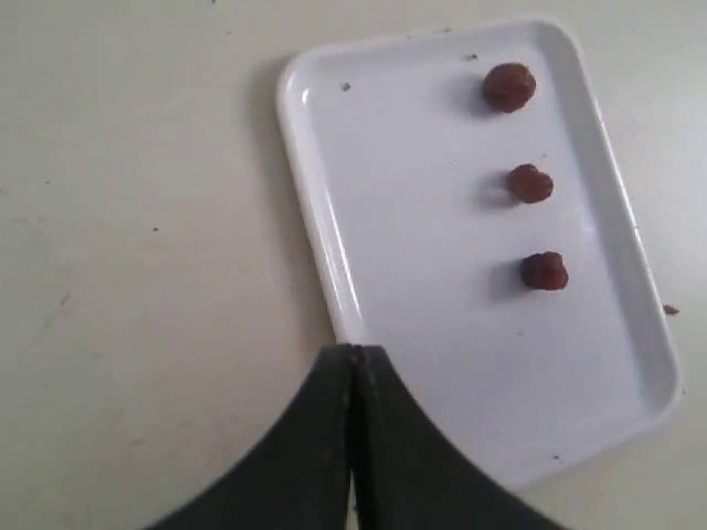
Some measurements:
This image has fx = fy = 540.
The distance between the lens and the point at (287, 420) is 3.3in.
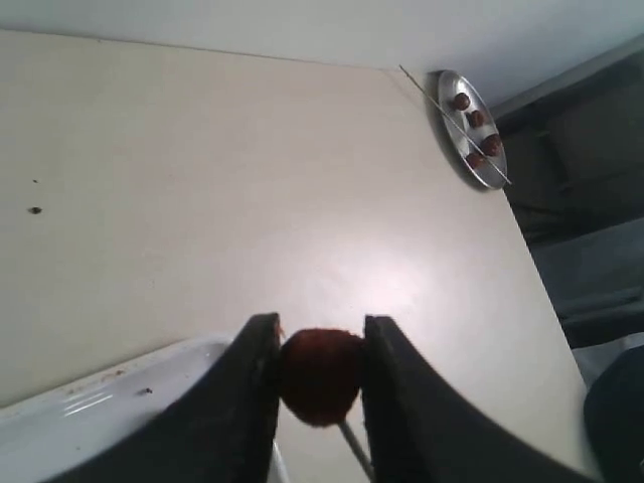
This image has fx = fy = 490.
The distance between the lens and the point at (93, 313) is 10.9in.
